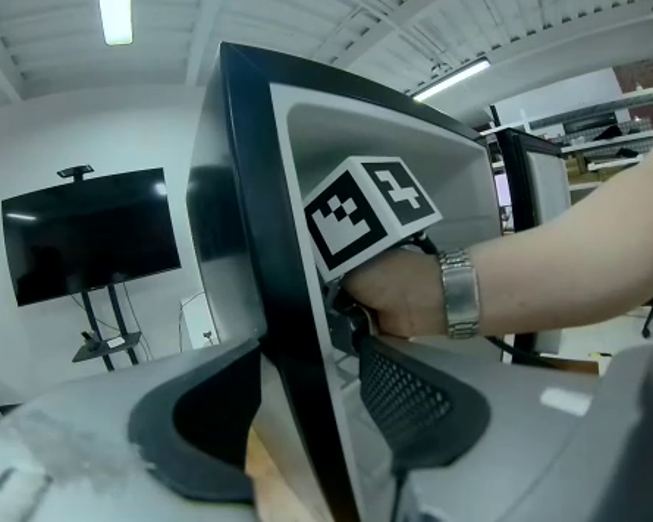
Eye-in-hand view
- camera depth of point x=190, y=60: 1.2 metres
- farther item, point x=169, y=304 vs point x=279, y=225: point x=169, y=304
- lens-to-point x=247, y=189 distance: 0.1 metres
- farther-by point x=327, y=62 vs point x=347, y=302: 1.7 metres
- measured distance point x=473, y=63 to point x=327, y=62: 1.6 metres
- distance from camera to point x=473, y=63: 1.6 metres
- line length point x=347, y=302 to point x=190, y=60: 2.3 metres
